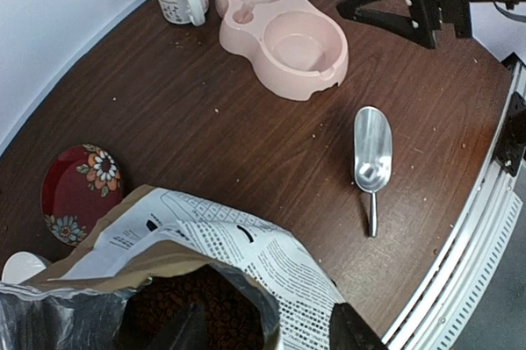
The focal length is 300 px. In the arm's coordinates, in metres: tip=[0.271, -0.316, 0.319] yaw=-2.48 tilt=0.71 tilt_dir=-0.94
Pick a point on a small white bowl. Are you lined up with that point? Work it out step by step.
Small white bowl: pixel (24, 265)
Spot straight below the gripper: (263, 281)
Offset right in the picture ≈ -0.357 m
Offset up in the picture ≈ -0.032 m (as if seen from straight overhead; perspective puts the point's pixel above the landing spot)
Picture right, in the arm's axes = (cos(yaw), sin(yaw)) = (cos(-2.48), sin(-2.48)) = (-0.789, -0.614)
Picture up, in the arm's axes = (-sin(yaw), cos(yaw)) = (0.614, -0.789)
Move = offset right × picture right + offset up × picture up = -0.357 × (-0.789, -0.614) + (-0.032) × (0.614, -0.789) = (0.262, 0.244) m
New position = tip + move = (0.271, -0.316) + (0.262, 0.244) = (0.533, -0.072) m
Distance to move = √(0.262² + 0.244²) = 0.358 m
Lined up (within 0.02 m)? 0.358 ≥ 0.02, so no
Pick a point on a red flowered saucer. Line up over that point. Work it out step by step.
Red flowered saucer: pixel (82, 187)
Spot straight below the gripper: (263, 281)
Offset right in the picture ≈ -0.278 m
Offset up in the picture ≈ 0.100 m
Picture right, in the arm's axes = (cos(yaw), sin(yaw)) = (cos(-2.48), sin(-2.48)) = (-0.789, -0.614)
Picture up, in the arm's axes = (-sin(yaw), cos(yaw)) = (0.614, -0.789)
Move = offset right × picture right + offset up × picture up = -0.278 × (-0.789, -0.614) + 0.100 × (0.614, -0.789) = (0.281, 0.092) m
New position = tip + move = (0.271, -0.316) + (0.281, 0.092) = (0.552, -0.224) m
Distance to move = √(0.281² + 0.092²) = 0.296 m
Lined up to begin with (within 0.02 m)? 0.296 ≥ 0.02, so no
